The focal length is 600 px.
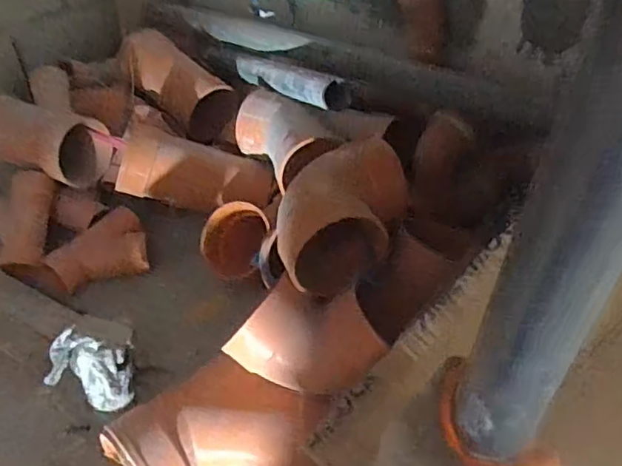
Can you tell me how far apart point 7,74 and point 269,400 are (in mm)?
920

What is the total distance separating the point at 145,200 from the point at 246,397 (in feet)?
1.391

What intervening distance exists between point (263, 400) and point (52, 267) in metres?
0.413

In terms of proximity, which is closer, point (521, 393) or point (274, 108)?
point (521, 393)

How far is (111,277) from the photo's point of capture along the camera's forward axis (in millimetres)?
916

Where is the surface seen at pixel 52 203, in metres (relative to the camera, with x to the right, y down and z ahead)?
(-0.420, -0.047, 0.966)

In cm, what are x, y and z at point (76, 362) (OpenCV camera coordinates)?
(-26.9, 14.8, 68.3)

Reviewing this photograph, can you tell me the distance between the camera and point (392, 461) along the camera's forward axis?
1.168ft

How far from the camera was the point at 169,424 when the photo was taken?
651 millimetres

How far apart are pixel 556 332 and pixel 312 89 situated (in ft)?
2.036

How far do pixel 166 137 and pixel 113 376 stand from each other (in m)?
0.425

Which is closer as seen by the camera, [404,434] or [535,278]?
[535,278]

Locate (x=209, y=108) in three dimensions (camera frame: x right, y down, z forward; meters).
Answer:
(-0.183, -0.225, 1.071)

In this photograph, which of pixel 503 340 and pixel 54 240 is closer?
pixel 503 340

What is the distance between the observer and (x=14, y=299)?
35.11 inches

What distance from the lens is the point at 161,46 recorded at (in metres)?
1.075

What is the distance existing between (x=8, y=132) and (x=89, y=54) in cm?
37.6

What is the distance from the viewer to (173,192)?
0.936 metres

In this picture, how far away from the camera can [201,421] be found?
2.176ft

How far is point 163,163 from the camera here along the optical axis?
92.5 centimetres

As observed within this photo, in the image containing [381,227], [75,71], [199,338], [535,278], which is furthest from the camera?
[75,71]

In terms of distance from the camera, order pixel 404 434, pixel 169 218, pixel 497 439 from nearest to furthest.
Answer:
pixel 497 439 < pixel 404 434 < pixel 169 218

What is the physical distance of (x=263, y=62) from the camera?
1.031 metres
